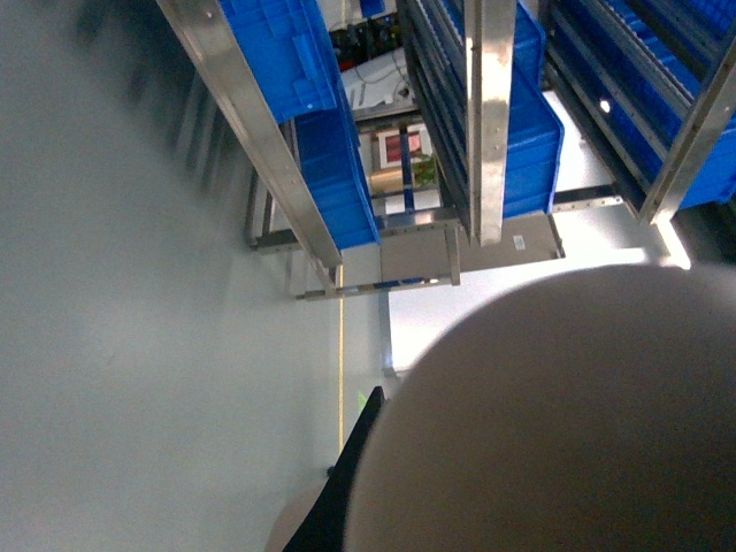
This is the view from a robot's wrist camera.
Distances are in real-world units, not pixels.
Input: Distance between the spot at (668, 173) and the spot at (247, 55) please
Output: 117 cm
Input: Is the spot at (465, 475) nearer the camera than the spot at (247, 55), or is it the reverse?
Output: the spot at (465, 475)
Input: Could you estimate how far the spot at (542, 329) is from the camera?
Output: 7 cm
